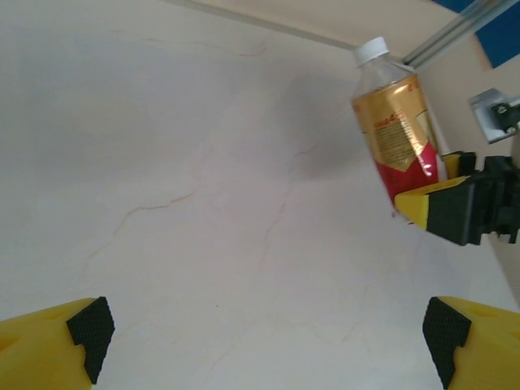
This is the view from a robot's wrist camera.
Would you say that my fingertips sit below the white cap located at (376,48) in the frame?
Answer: Yes.
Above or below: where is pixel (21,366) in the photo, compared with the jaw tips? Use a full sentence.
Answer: In the photo, pixel (21,366) is below the jaw tips.
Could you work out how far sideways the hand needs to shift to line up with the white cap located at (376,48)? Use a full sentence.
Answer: The lateral move that lines the hand up with the white cap located at (376,48) is 4.3 in right.
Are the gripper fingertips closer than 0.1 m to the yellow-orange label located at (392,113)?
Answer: no
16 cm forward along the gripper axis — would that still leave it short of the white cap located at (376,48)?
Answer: yes
